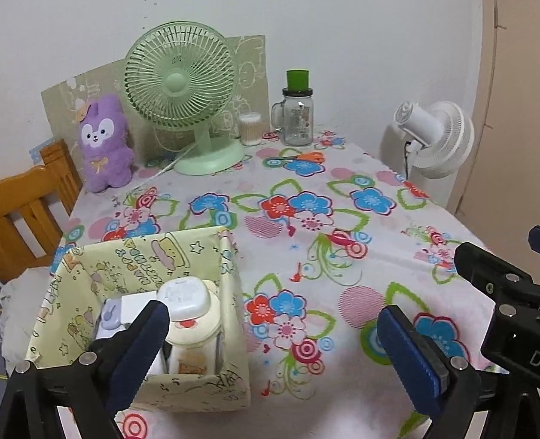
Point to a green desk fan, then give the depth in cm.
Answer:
(183, 97), 40.7 cm

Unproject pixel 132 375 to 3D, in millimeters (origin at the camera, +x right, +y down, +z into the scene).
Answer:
(-48, 53, 70)

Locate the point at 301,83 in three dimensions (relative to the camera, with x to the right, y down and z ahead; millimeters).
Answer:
(72, -312, 544)

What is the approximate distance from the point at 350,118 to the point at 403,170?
40.6 cm

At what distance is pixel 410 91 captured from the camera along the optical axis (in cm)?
80.6

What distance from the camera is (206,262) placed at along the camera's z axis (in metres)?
0.269

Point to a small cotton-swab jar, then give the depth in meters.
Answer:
[250,129], 0.632 meters

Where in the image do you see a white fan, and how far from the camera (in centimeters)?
[436, 135], 70.3 centimeters

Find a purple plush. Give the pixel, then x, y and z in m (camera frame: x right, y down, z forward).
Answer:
[103, 144], at (-0.369, -0.170, 0.488)

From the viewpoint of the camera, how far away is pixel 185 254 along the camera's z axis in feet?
0.852

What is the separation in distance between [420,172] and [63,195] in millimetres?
1091

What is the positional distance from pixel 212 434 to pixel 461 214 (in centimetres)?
152.6

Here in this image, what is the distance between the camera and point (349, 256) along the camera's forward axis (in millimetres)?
341

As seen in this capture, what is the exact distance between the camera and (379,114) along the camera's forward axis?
2.711ft

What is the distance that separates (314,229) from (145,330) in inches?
12.75

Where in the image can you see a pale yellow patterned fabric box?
[200, 256]

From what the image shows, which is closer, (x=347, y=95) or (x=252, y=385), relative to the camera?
(x=252, y=385)

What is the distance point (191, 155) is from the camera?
0.576 m

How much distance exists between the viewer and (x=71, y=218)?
0.463 m

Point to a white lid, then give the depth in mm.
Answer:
(185,299), 231 mm

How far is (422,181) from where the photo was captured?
1.122 m

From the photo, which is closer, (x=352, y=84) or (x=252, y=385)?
(x=252, y=385)

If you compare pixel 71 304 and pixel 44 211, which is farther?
pixel 44 211
